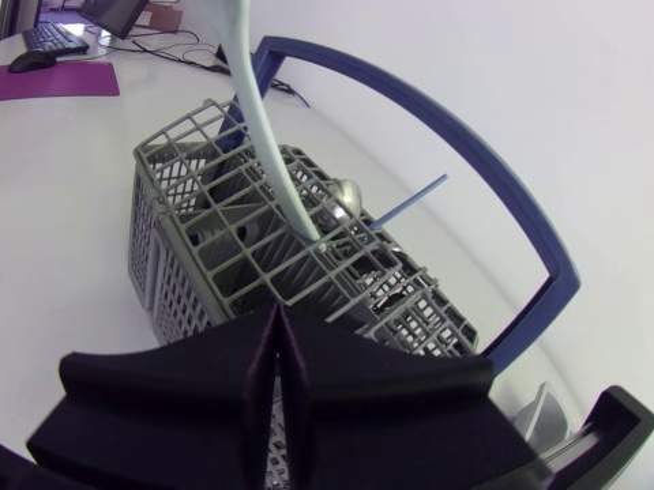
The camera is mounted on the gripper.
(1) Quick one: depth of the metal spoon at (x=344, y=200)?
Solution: 0.185m
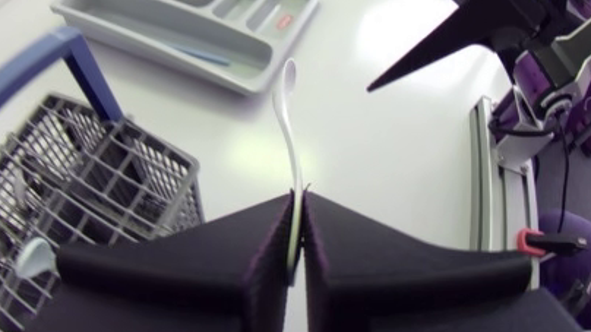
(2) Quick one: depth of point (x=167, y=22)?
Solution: 0.412m
